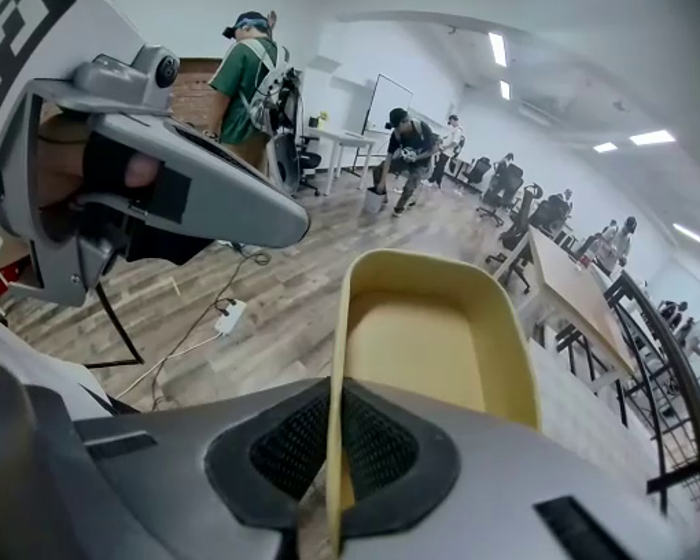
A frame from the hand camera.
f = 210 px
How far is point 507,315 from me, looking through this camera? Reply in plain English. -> Its depth is about 12.9 centimeters.
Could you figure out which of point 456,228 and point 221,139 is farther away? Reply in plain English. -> The more distant is point 456,228.
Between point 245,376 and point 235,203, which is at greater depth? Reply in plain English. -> point 245,376
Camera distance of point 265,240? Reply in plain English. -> Depth: 9.1 centimeters.
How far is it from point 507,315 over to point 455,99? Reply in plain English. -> I'd say 734.6 centimeters.
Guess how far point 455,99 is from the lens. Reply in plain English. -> Roughly 445.4 centimeters.
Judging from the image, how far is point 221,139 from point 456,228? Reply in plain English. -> Close to 309.6 centimeters.
